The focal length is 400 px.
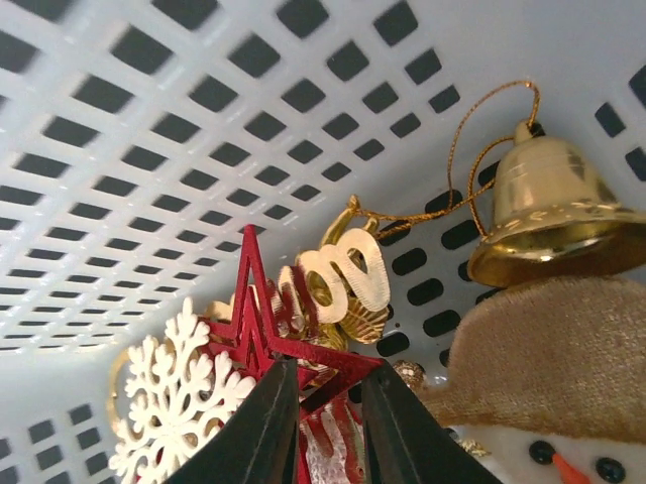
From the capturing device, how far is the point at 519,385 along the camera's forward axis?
82 millimetres

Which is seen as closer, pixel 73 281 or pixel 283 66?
pixel 283 66

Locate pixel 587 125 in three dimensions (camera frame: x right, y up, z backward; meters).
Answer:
(0.058, 0.025, -0.084)

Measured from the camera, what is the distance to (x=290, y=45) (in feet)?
0.215

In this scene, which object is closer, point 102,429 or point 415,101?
point 415,101

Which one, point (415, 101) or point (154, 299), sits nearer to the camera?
point (415, 101)

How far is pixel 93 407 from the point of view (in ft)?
0.538

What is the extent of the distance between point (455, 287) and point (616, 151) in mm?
48

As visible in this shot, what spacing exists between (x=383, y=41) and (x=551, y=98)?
46 millimetres

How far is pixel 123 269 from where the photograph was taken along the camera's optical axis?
0.115 m

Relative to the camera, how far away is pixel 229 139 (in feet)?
0.270

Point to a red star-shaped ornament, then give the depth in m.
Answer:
(273,338), 0.103 m

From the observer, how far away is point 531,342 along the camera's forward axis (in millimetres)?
83

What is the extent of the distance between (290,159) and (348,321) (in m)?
0.046

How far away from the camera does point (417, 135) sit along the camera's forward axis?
97 millimetres

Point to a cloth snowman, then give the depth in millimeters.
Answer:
(545,352), 81 millimeters

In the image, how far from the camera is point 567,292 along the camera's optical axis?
8.1 cm

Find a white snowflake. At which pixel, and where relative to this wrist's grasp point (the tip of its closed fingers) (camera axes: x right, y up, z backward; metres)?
[177,393], offset (-0.050, -0.017, -0.035)

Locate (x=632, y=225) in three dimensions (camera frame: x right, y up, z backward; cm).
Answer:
(6.0, 0.3, -7.4)

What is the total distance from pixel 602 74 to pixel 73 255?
13.0cm

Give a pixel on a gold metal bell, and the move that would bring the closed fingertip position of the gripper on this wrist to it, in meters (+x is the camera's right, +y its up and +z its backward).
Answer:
(545, 212), offset (0.039, 0.039, 0.024)
